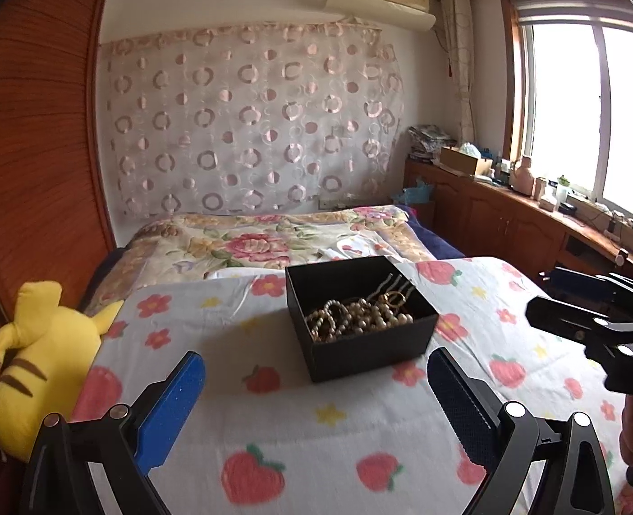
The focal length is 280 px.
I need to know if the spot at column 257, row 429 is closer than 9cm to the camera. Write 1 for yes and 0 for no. 0
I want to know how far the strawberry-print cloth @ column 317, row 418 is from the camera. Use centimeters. Approximately 20.7cm
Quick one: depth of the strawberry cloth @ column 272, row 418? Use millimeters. Approximately 205mm
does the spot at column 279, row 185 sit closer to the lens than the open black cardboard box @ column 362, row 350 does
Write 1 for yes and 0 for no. 0
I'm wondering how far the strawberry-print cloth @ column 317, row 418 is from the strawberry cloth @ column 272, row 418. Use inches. Approximately 1.5in
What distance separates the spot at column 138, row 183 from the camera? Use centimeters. Approximately 173.7cm
